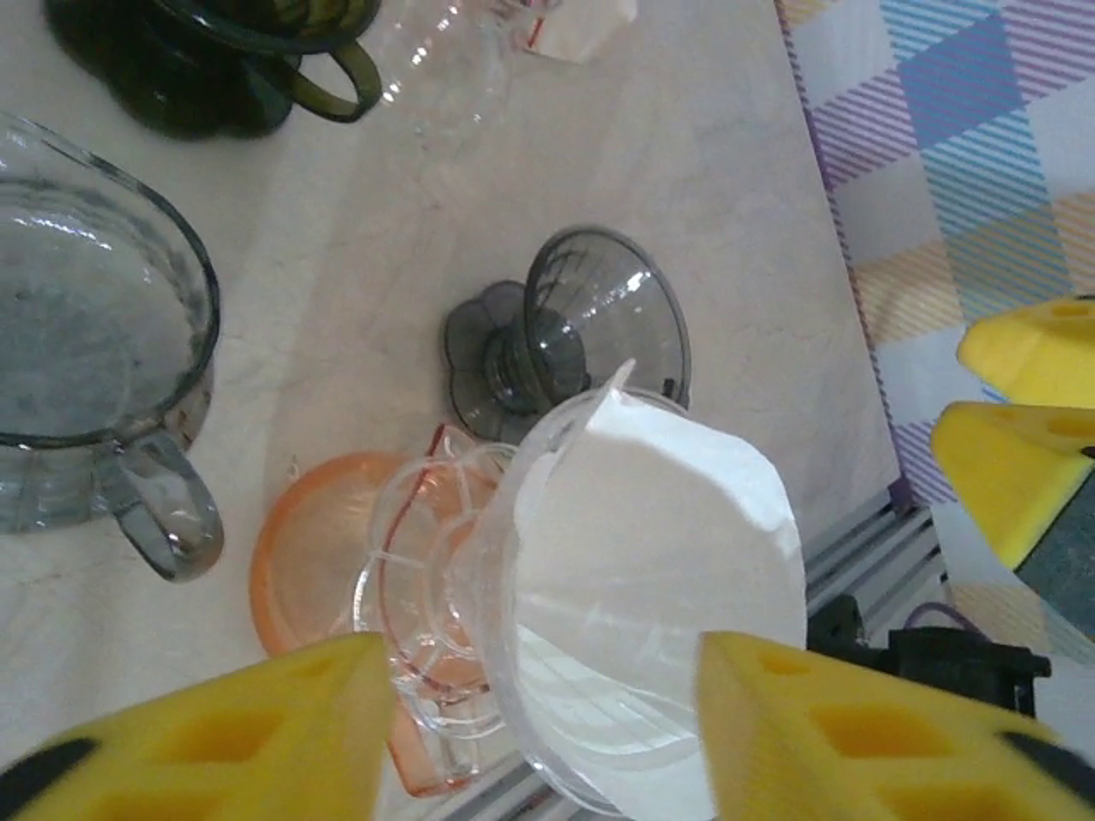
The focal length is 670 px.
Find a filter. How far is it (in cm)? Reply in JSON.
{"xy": [659, 556], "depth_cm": 20.3}
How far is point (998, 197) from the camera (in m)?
0.612
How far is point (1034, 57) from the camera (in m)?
0.577
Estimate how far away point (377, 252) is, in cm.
32.8
